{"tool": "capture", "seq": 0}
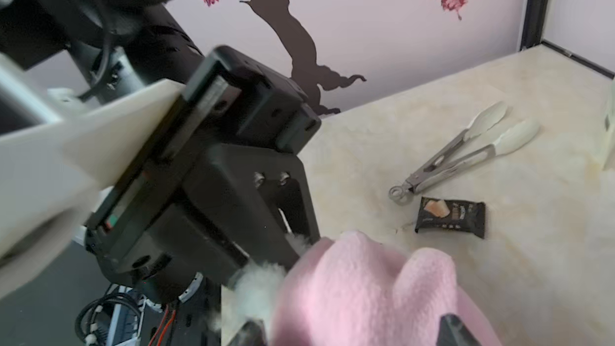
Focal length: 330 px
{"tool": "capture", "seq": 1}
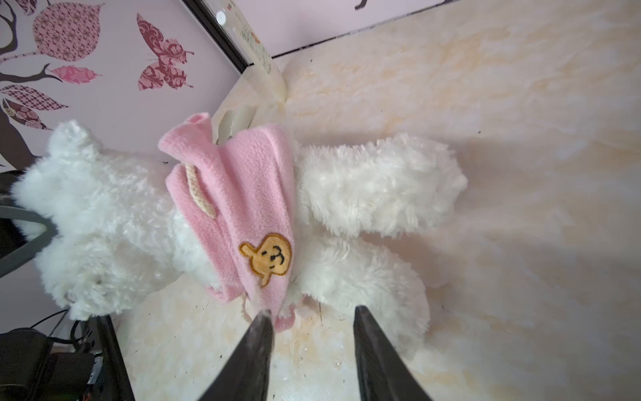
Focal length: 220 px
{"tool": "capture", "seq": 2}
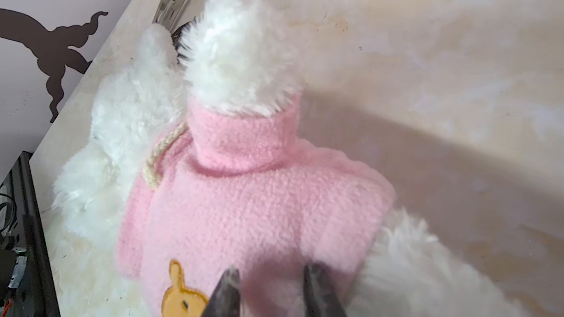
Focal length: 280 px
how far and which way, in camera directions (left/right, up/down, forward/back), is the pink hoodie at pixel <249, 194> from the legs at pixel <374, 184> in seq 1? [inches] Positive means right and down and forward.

(-3.1, 0.2, 0.2)

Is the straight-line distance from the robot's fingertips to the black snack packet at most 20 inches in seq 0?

yes

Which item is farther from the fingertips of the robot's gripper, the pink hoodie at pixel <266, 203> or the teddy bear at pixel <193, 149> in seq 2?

teddy bear

